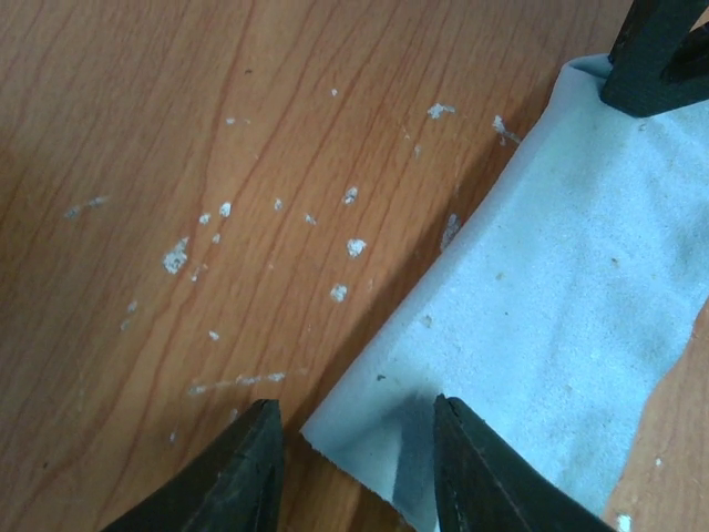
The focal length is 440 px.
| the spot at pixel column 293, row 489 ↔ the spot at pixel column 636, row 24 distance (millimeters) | 134 |
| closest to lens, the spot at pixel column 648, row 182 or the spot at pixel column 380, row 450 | spot at pixel column 380, row 450 |
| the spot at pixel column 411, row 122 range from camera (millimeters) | 117 |
